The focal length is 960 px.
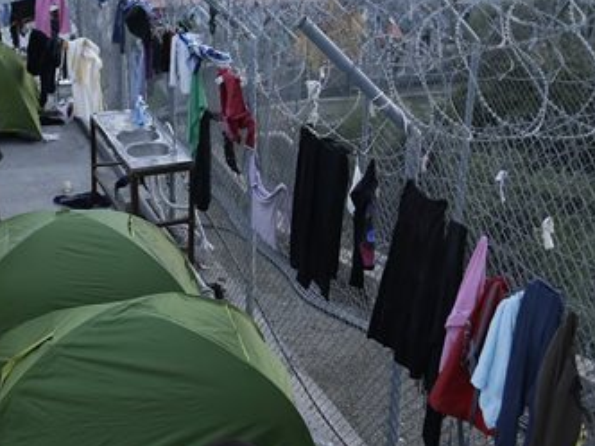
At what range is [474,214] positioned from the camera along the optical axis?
27.1 feet

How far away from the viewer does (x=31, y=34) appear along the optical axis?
11581 mm

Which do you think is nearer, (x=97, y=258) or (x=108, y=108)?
(x=97, y=258)

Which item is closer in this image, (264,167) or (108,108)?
(264,167)

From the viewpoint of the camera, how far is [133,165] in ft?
25.3

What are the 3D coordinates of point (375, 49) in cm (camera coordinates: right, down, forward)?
(65, -149, 842)

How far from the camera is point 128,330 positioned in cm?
490

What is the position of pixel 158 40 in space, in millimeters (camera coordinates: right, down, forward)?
(-1220, -1612, 8366)

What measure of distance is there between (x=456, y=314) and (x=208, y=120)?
3687 millimetres

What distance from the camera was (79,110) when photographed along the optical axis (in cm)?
1139

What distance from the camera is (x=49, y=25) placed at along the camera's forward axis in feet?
41.0

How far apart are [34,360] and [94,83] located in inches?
260

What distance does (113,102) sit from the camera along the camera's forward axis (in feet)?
38.5

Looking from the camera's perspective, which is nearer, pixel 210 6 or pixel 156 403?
pixel 156 403

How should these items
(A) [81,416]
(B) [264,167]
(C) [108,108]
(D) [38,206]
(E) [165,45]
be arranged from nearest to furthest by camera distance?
(A) [81,416]
(B) [264,167]
(E) [165,45]
(D) [38,206]
(C) [108,108]

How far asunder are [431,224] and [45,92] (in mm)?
8939

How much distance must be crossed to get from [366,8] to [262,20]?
1.12 m

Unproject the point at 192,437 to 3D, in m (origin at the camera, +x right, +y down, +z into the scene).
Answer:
(-0.52, 1.06, 4.75)

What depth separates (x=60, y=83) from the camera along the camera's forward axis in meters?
13.4

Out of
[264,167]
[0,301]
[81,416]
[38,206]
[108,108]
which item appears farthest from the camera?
[108,108]

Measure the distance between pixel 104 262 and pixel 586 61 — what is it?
6.18m

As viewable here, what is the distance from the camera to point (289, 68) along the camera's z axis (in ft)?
33.9

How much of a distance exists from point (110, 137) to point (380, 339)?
4.70 meters
